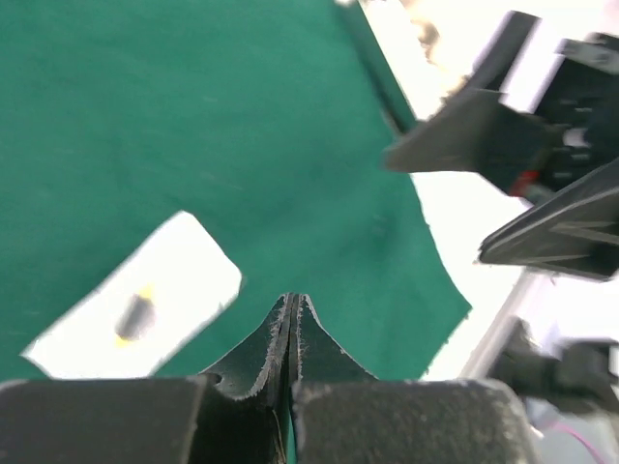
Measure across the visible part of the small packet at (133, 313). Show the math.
Real span ~ 6.7 cm
Opposite edges: (104, 281), (172, 356)
Span in pixels = sqrt((172 - 104)**2 + (356 - 281)**2) = 101 px
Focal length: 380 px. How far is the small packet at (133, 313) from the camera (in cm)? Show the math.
Depth = focal length * real span / span in pixels = 380 * 6.7 / 101 = 25.2 cm
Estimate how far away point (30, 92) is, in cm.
22.8
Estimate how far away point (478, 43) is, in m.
0.644
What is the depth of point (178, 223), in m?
0.276
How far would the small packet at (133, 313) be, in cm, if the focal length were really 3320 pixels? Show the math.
Depth = focal length * real span / span in pixels = 3320 * 6.7 / 101 = 220.2 cm
